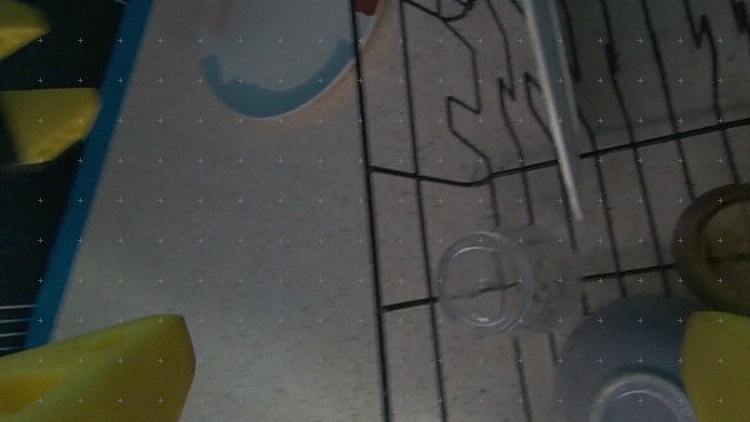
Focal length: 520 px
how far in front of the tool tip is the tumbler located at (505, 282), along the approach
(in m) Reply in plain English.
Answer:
About 0.151 metres along the axis.
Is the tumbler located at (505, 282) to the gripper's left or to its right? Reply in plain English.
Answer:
My answer: right.
